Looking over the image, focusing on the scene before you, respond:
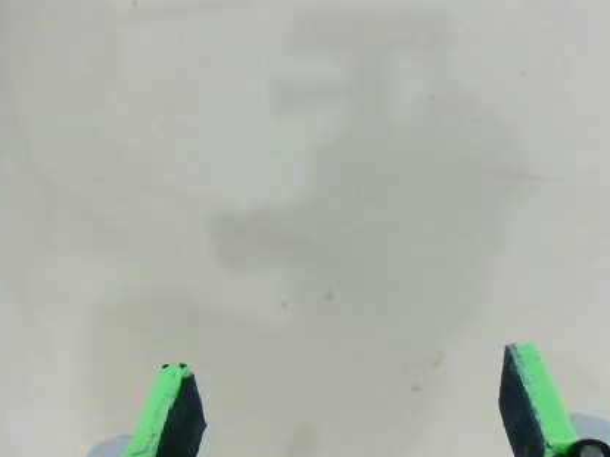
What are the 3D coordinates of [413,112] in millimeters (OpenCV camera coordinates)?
(56, -61, 272)

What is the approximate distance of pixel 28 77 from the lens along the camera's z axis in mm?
272

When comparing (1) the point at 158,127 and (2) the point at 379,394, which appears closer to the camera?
(1) the point at 158,127

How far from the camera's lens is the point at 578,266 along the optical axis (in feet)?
0.950

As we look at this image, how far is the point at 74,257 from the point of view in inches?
11.66

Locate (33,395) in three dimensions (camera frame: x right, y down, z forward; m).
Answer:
(-0.188, 0.112, 0.322)

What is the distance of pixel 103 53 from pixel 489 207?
0.749 ft

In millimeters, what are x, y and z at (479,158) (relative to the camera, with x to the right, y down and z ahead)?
(94, -38, 276)

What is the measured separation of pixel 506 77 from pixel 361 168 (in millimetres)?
93

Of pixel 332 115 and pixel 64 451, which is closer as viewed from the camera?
pixel 332 115

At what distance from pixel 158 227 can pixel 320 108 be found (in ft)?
0.361

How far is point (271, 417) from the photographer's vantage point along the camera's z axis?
0.318m

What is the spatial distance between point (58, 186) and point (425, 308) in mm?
223

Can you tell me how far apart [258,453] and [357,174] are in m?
0.189

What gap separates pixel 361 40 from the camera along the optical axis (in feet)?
0.865

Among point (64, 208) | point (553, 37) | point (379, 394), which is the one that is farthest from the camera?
point (379, 394)

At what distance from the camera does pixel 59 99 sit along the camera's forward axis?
10.81 inches

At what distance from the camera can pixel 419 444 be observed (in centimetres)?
32.1

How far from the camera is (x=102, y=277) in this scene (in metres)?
0.299

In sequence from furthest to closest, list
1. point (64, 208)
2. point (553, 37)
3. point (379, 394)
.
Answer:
point (379, 394) → point (64, 208) → point (553, 37)

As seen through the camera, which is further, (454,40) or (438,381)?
(438,381)

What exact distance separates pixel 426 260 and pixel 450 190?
0.041 metres

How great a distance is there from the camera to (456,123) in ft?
0.894
